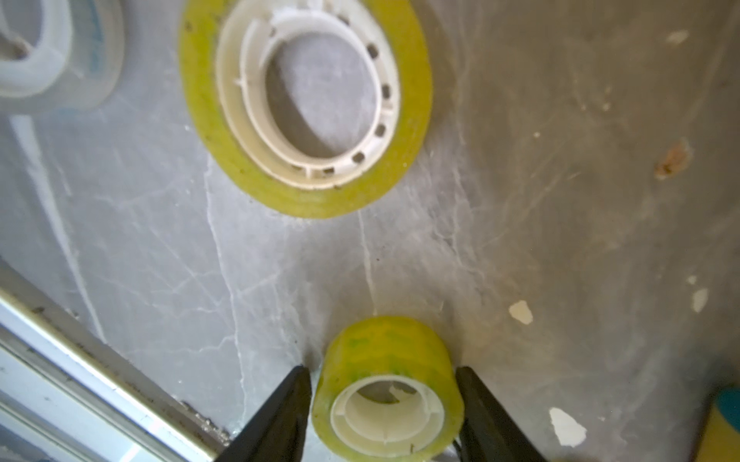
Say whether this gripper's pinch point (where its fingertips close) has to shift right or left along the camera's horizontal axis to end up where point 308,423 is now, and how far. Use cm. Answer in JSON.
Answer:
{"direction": "left", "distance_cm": 2.9}

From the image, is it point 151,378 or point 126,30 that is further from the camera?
point 151,378

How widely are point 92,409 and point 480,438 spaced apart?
14.2 centimetres

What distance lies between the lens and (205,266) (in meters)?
0.08

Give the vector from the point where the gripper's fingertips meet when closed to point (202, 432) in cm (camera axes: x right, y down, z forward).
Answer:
(-7.4, 2.8, 1.4)

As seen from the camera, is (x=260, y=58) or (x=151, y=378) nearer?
(x=260, y=58)

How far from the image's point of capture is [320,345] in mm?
93

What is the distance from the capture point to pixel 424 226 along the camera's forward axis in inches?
3.06

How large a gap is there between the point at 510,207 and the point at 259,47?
7.6 centimetres

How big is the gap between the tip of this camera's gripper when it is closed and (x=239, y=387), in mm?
54

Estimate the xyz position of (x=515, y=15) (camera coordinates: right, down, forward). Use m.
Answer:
(0.032, -0.047, 0.060)

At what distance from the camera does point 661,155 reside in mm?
70

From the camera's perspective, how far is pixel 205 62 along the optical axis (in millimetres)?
60

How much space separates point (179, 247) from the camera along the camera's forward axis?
0.08m

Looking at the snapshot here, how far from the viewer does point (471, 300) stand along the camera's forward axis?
8.6cm

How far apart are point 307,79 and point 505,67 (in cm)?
4.9

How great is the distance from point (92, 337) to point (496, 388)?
14.9cm

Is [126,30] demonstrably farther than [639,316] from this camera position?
No

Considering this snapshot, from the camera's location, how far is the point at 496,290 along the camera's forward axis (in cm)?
8.5

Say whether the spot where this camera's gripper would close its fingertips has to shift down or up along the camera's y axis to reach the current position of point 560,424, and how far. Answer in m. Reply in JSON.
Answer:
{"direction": "down", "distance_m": 0.023}

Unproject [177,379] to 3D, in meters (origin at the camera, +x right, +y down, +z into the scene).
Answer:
(-0.076, 0.052, 0.099)

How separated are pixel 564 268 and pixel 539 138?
40 millimetres

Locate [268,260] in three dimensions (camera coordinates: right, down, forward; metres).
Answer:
(-0.034, 0.008, 0.081)

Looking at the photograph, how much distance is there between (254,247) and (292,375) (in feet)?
0.14

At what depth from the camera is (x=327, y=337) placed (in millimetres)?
92
